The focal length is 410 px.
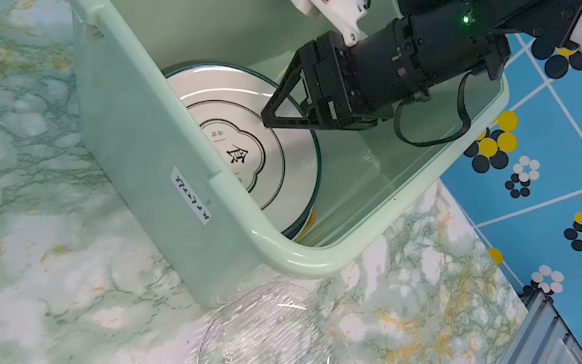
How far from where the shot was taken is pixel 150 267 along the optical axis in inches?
14.39

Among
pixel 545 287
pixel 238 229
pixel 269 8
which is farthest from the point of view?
pixel 545 287

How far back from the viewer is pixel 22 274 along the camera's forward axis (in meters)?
0.322

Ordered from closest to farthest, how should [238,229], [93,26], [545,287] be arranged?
[238,229], [93,26], [545,287]

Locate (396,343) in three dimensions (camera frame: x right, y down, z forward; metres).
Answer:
(0.123, 0.173, 0.442)

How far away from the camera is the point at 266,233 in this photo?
0.686ft

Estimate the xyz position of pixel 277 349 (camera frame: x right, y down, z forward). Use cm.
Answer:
(-1.1, 15.1, 38.1)

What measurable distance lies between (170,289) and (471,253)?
424 mm

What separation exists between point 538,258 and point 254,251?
1.831 ft

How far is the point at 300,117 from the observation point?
1.315ft

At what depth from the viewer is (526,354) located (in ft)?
1.720

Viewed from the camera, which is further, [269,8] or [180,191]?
[269,8]

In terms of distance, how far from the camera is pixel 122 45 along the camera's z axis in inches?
8.83

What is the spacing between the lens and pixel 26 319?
0.311 metres

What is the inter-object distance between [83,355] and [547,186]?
588 millimetres

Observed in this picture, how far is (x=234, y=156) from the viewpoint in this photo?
0.417 m

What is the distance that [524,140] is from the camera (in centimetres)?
55.9

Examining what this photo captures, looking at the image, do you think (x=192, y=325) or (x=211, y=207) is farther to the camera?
(x=192, y=325)

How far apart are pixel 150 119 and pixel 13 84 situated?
0.214 metres

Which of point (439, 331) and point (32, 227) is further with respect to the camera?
point (439, 331)

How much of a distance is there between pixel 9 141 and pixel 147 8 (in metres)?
0.157

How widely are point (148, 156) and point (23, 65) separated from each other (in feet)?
0.669

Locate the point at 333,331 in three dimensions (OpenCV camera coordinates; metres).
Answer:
(0.048, 0.148, 0.415)
